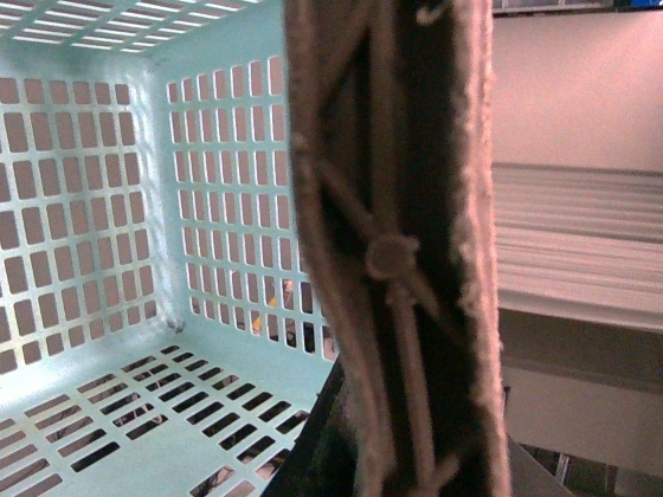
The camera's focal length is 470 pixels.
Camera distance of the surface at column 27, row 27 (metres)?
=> I'd say 0.245 m.
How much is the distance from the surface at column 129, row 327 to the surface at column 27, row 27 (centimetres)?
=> It's about 20.2 cm.
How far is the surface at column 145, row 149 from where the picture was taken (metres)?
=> Estimated at 0.332 m.
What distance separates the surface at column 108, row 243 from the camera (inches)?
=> It's about 12.8 in away.
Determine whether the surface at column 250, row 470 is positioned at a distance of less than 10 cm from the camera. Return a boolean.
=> false
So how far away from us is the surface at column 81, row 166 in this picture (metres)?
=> About 0.300 m.
